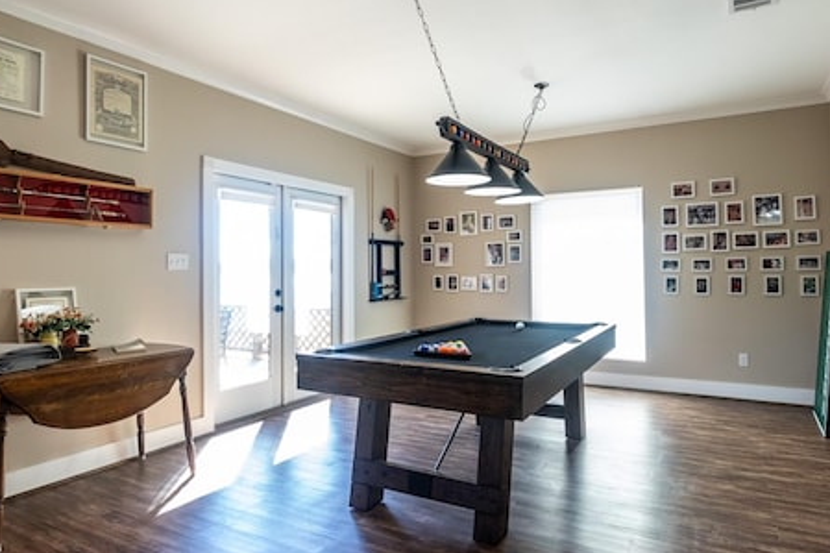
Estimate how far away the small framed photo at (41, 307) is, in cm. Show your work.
Edge pixels: (14, 304), (78, 304)
Physical size ≈ 35.3 cm
Apparent size = 78 - 14 = 64 px
Focal length ≈ 540 px
Distance = focal length * physical size / apparent size = 540 * 35.3 / 64 = 297.8 cm
